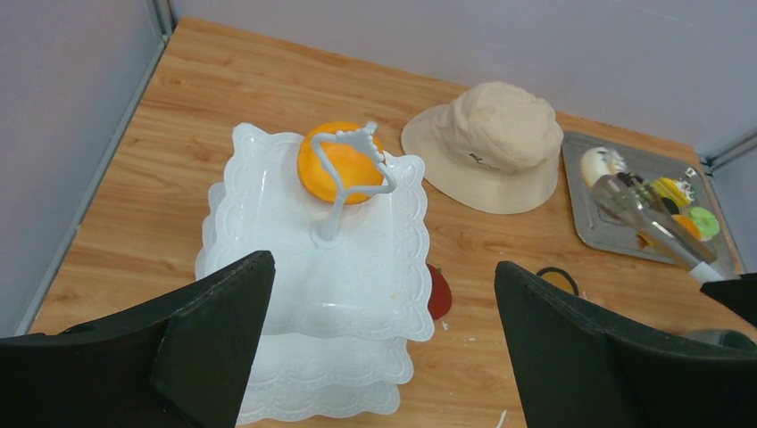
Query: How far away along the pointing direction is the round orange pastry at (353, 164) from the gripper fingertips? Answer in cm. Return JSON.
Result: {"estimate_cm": 12.2}
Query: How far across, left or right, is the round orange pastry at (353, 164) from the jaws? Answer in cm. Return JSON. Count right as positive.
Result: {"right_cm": -2.4}
